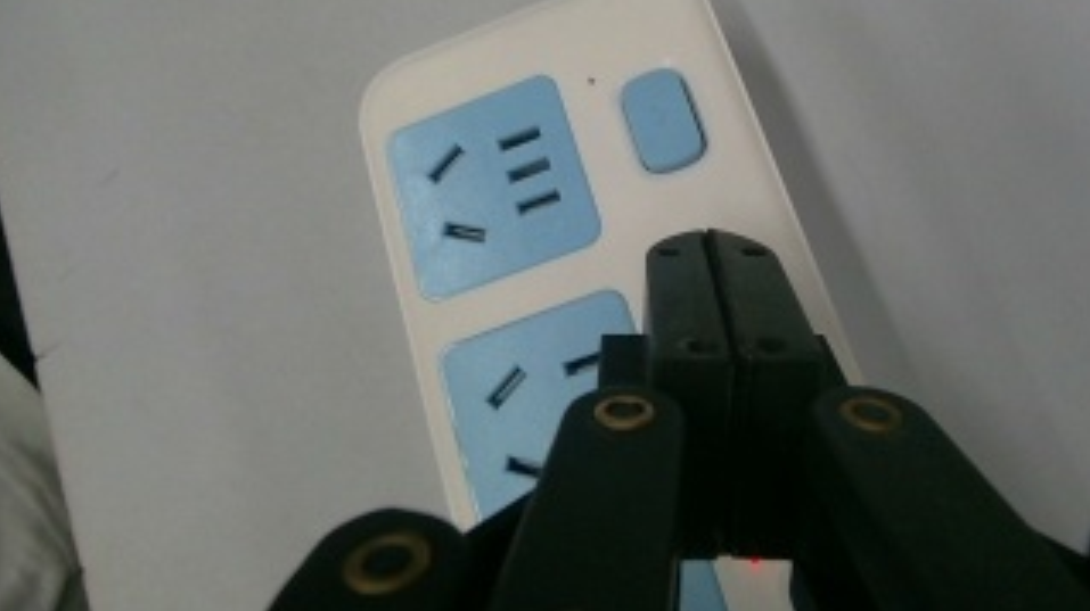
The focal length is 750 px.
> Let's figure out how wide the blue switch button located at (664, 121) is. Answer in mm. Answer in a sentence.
The real-world width of the blue switch button located at (664, 121) is close to 12 mm.
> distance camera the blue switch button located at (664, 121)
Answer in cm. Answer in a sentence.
The estimated depth of the blue switch button located at (664, 121) from the camera is 12.9 cm.
